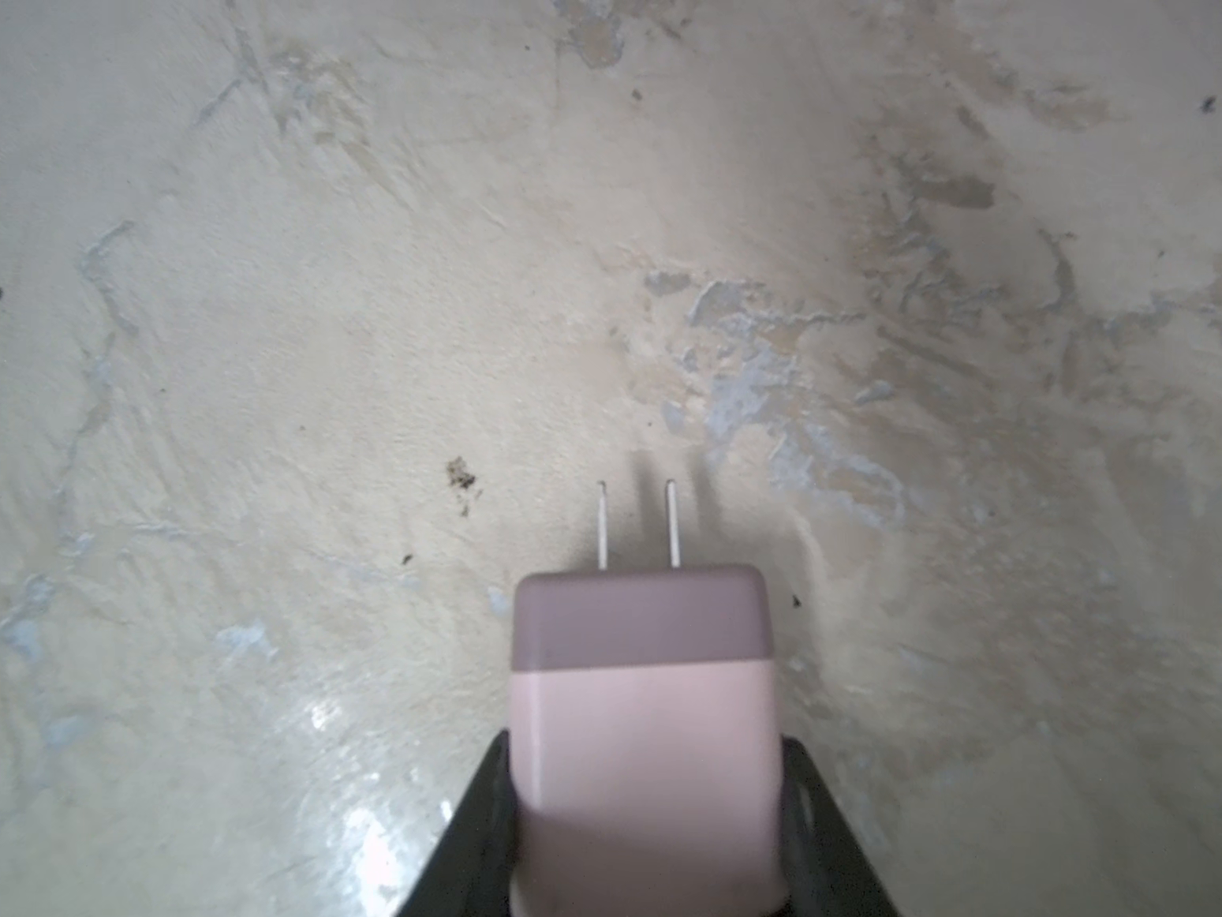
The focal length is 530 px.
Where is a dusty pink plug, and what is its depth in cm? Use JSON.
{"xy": [644, 708], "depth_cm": 8.2}
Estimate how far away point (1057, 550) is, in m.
0.111
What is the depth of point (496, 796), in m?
0.078
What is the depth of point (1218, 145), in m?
0.140
